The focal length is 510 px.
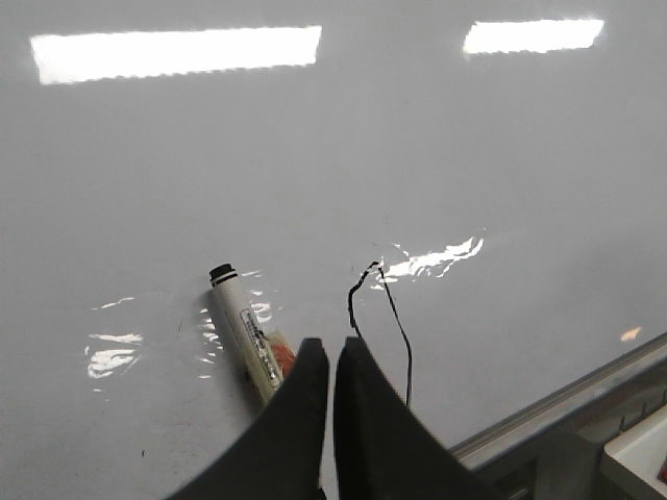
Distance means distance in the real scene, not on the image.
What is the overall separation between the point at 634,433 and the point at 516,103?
374 millimetres

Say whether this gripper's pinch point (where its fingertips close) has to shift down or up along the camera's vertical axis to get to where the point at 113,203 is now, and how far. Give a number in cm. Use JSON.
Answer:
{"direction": "up", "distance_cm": 4.8}

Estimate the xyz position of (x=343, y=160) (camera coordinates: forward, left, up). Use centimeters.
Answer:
(37.1, -0.7, 4.9)

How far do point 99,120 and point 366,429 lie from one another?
28.8 centimetres

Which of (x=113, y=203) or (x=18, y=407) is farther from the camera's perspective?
(x=113, y=203)

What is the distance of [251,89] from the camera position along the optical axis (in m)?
0.356

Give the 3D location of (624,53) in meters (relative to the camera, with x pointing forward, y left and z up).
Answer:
(0.553, -0.310, 0.187)

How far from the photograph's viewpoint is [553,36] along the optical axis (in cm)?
50.7

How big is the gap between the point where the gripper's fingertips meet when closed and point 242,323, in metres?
0.177

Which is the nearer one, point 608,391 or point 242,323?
point 242,323

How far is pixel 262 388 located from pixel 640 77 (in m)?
0.520

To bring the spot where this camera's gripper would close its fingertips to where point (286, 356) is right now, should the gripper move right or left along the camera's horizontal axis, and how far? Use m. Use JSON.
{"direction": "left", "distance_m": 0.028}

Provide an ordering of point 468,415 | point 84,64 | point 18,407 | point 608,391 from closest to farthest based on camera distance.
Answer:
point 18,407, point 84,64, point 468,415, point 608,391

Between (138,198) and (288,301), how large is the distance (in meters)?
0.109

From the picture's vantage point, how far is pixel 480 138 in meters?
0.433

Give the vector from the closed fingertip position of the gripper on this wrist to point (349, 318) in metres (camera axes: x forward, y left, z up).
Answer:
(0.222, -0.011, -0.026)

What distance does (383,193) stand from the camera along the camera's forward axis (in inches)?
14.84

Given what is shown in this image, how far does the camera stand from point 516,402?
0.375m

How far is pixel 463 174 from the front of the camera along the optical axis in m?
0.414

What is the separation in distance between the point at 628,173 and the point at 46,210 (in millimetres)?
496

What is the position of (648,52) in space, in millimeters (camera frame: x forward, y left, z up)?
(574, -348, 196)

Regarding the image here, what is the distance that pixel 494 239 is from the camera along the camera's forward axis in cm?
40.9

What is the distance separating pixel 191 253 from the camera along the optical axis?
1.010ft

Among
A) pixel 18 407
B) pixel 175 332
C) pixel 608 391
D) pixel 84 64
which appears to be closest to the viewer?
pixel 18 407

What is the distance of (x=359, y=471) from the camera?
0.244 feet

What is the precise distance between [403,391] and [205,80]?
244mm

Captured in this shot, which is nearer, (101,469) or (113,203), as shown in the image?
(101,469)
